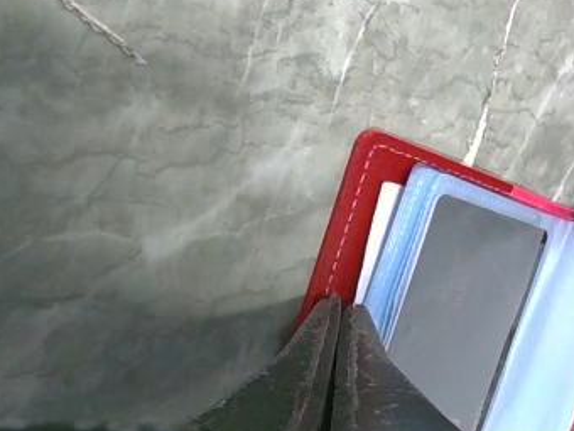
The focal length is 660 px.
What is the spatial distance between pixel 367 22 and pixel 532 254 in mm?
92

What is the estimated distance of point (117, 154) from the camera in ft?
0.380

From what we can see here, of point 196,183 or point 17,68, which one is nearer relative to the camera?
point 17,68

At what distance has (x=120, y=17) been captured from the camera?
0.361ft

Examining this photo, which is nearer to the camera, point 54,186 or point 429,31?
point 54,186

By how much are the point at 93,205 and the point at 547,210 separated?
0.450 ft

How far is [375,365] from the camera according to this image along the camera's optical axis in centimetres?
10.2

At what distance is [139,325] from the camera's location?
0.127m

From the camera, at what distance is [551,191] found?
0.202 meters

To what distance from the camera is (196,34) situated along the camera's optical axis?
118mm

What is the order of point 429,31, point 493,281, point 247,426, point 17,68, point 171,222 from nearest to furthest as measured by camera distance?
point 247,426, point 17,68, point 171,222, point 429,31, point 493,281

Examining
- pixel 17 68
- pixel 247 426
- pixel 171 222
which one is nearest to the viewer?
pixel 247 426

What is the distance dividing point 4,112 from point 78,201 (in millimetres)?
18

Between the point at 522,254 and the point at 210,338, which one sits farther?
the point at 522,254

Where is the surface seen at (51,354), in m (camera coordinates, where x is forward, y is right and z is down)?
(0.118, -0.040, 0.024)

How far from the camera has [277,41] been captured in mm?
128

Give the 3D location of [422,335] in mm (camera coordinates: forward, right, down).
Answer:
(170, 36, 32)

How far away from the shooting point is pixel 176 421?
13.8 centimetres

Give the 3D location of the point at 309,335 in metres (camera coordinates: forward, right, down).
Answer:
(0.119, 0.004, 0.022)

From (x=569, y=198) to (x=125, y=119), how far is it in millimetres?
155

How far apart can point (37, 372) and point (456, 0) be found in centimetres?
11.9

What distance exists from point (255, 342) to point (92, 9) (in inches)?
2.92

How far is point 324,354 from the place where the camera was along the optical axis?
0.357 ft
